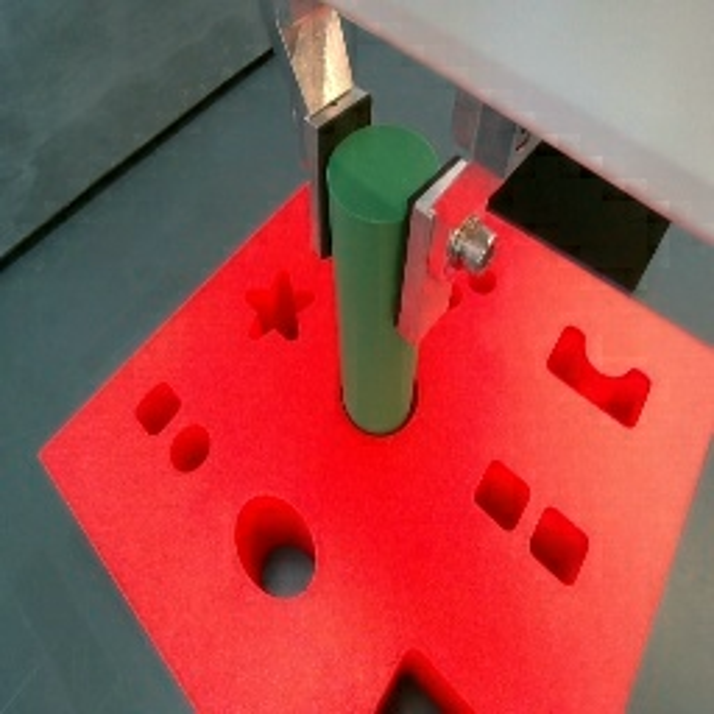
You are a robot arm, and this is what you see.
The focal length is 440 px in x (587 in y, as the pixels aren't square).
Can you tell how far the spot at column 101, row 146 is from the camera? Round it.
about 0.35 m
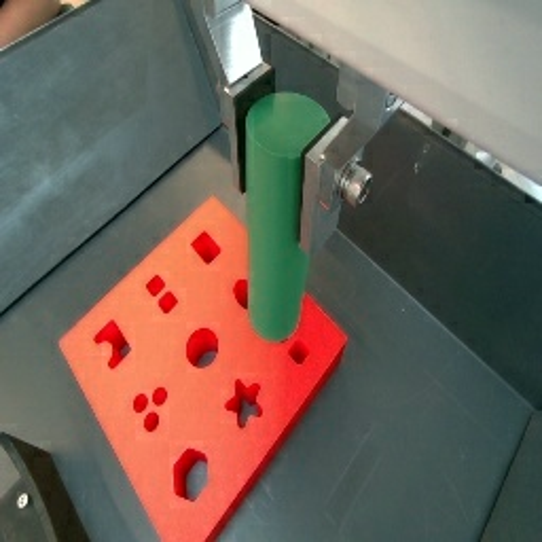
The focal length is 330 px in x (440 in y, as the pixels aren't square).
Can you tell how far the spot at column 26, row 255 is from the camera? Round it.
about 0.44 m
